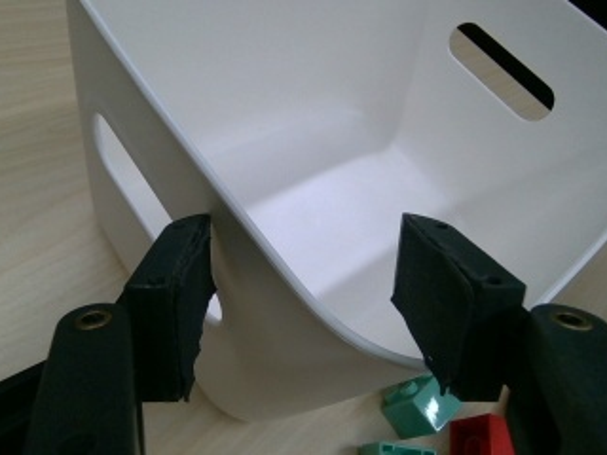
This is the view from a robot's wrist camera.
how far away is the point at <448, 275> from the camera in this shot
3.2 inches.
Does the point at <16, 116> lie beyond 20 inches of the camera?
No.
Depth comparison between the point at <247, 112> and the point at <167, 260>: which is farther?
The point at <247, 112>.
Which one is more in the foreground, the point at <162, 272> or the point at <249, 101>?
The point at <162, 272>.
Can you tell how far the point at <164, 291> is from the camera?
2.7 inches.
What distance is there between the point at <162, 272> and the point at <448, 275>?
2.1 inches.
